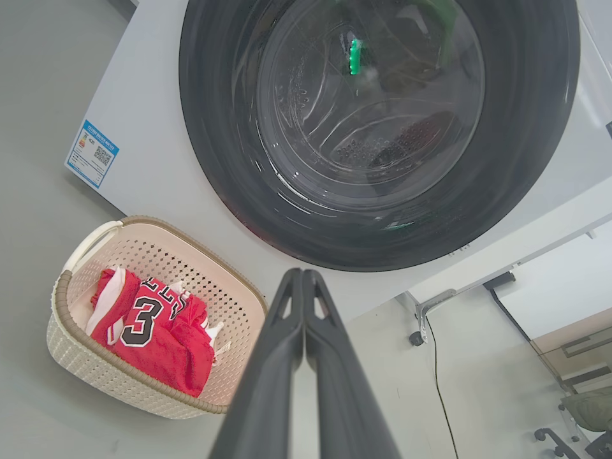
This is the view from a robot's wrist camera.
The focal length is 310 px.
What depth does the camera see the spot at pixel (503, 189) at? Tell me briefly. It's about 0.376m away.
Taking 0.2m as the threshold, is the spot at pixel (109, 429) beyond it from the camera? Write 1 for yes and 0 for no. 1
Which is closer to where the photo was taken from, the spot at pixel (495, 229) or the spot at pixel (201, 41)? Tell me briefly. The closer one is the spot at pixel (201, 41).
